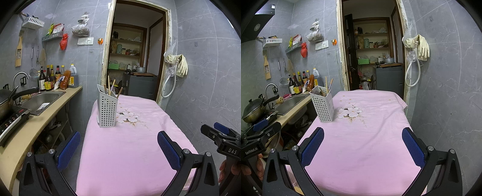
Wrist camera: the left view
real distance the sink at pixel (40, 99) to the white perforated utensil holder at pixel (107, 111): 80 centimetres
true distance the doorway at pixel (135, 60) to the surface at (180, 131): 214 centimetres
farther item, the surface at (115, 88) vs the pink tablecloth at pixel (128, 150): the surface at (115, 88)
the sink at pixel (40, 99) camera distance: 68 centimetres
